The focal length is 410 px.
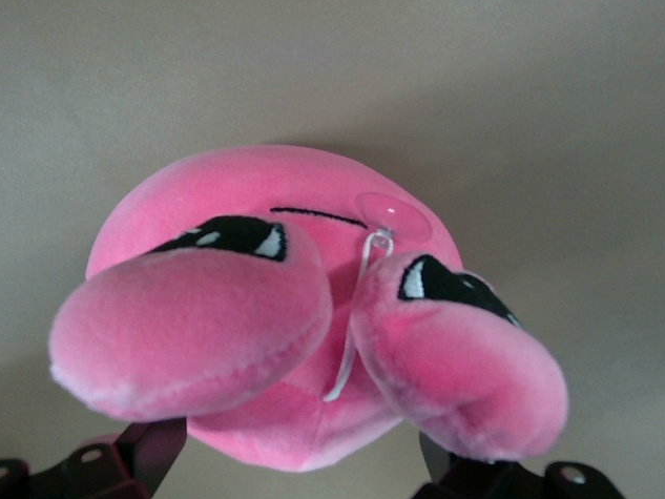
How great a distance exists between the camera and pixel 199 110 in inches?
9.59

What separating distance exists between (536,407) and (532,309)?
23.7 centimetres

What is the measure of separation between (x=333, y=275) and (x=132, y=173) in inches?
7.10

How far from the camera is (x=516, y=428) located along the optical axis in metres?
0.09

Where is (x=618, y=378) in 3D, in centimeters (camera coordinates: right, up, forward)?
(23.5, -10.6, 32.9)

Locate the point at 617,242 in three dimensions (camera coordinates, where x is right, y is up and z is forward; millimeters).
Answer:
(205, 5, 288)

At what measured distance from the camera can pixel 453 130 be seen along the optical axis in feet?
0.84

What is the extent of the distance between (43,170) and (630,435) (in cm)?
49.8

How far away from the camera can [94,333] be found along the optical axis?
0.08 metres

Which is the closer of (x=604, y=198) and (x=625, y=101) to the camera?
(x=625, y=101)

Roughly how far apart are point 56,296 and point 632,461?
19.44 inches

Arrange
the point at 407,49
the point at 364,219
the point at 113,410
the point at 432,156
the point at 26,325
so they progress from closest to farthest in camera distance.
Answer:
the point at 113,410
the point at 364,219
the point at 407,49
the point at 432,156
the point at 26,325

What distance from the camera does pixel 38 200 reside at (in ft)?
0.84

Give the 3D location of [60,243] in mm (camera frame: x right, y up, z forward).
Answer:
(-178, 4, 265)

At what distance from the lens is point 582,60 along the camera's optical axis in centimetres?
24.7

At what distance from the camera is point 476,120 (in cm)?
25.5

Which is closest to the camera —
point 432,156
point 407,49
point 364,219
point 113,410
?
point 113,410

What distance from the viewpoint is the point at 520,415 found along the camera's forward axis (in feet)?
0.29

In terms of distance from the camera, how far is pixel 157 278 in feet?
0.29

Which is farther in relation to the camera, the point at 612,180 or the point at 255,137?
the point at 612,180

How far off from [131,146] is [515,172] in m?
0.24

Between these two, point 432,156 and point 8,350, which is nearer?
point 432,156

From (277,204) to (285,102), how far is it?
124mm
